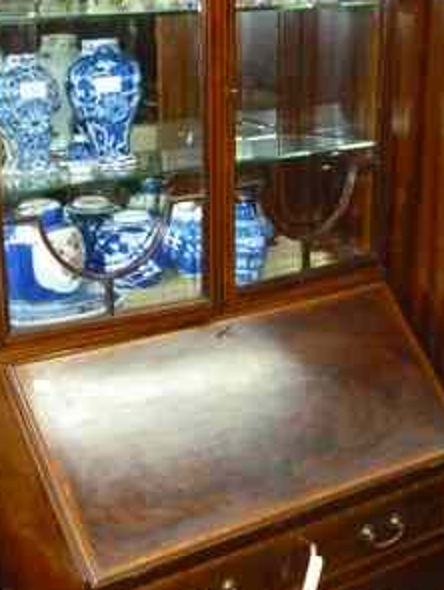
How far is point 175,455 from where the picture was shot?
1694 millimetres

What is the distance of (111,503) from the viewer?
160 cm

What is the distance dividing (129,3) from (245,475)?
0.78 m

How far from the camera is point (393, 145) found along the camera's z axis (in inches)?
81.1

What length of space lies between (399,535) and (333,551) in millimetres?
158

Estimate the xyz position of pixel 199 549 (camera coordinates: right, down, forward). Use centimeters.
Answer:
(-3, 38, 160)

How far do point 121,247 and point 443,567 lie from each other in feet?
2.78

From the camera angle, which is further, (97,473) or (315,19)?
(315,19)

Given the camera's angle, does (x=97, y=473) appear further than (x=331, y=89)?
No

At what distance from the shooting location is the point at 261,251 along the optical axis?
6.53 feet

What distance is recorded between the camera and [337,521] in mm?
1782

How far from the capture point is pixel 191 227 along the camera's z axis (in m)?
1.85

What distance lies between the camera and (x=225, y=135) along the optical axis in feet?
5.86

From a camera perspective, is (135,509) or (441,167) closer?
(135,509)

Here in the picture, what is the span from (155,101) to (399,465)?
75 cm

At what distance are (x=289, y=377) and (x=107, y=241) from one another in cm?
39

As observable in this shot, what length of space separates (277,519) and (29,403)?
0.43 metres

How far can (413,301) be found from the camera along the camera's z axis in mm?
2118

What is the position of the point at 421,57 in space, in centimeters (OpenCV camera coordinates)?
(36, -43, 200)

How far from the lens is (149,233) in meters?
1.85

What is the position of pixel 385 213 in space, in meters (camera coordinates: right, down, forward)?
(0.31, -0.16, 2.10)
